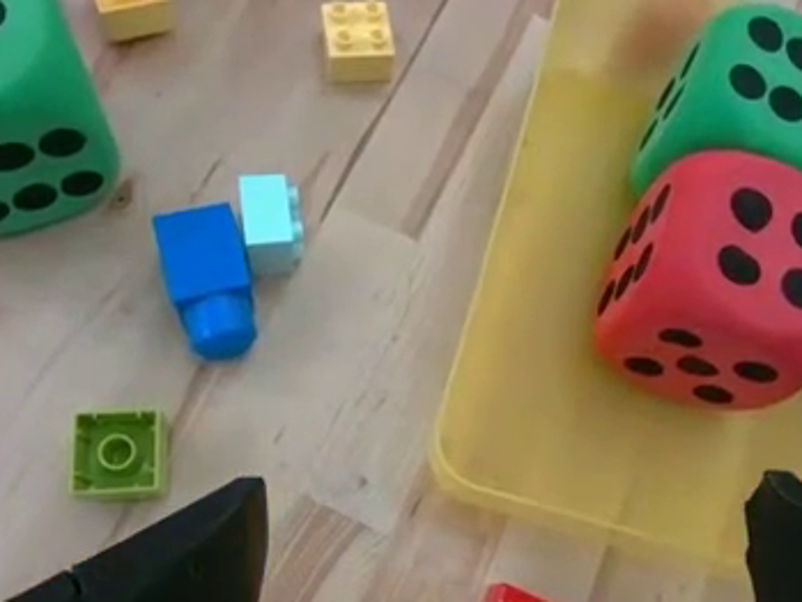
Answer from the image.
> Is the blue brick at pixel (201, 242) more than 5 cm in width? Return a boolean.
False
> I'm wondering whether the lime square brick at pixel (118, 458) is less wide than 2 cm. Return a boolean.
False
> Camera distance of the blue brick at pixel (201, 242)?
30 cm.
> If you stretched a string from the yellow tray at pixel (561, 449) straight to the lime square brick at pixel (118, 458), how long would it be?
18 cm.
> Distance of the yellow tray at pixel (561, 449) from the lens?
33 cm.
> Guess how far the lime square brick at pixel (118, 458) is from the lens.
28 cm.
